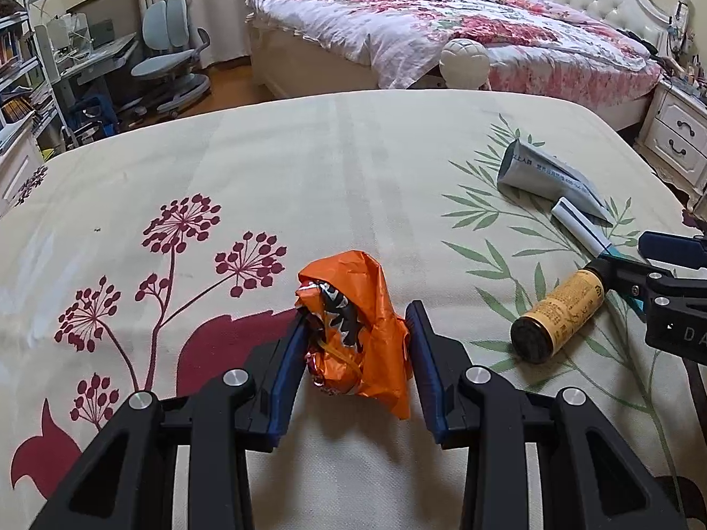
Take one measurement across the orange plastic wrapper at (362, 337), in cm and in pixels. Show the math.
Physical size ≈ 3.2 cm
Endpoints: (309, 347), (406, 329)
Size in the image = √((406 − 309)² + (347 − 329)²) = 99 px
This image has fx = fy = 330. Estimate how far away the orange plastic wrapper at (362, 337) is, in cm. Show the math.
Distance = focal length × physical size ÷ size in the image = 330 × 3.2 ÷ 99 = 10.7 cm
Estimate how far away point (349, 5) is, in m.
0.821
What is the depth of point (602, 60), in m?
0.769
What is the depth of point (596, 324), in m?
0.132
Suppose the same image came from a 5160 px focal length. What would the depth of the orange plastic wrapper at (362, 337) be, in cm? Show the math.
Distance = focal length × physical size ÷ size in the image = 5160 × 3.2 ÷ 99 = 166.8 cm
